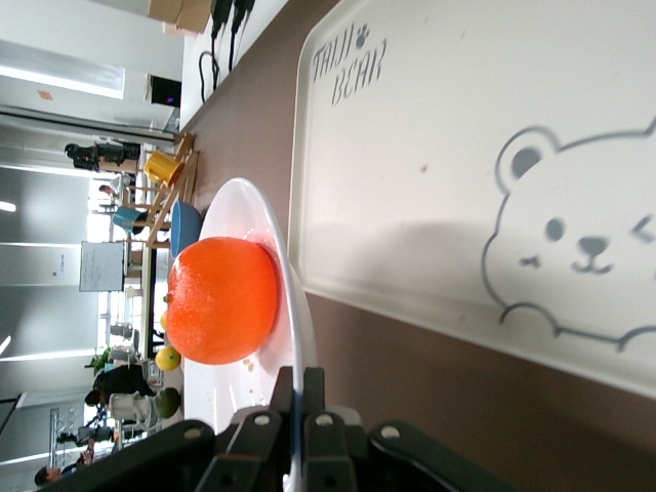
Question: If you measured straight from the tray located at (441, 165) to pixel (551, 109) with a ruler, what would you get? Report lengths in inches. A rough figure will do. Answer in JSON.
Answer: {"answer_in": 3}

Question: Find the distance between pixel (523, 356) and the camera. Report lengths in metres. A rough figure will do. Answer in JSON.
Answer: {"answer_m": 0.20}

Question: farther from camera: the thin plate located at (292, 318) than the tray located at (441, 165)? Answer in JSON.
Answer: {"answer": false}

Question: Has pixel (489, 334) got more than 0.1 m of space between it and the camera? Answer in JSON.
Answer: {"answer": true}

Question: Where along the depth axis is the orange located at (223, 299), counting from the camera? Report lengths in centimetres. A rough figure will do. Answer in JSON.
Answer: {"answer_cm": 19}

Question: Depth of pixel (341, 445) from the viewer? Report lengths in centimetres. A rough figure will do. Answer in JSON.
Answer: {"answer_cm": 11}

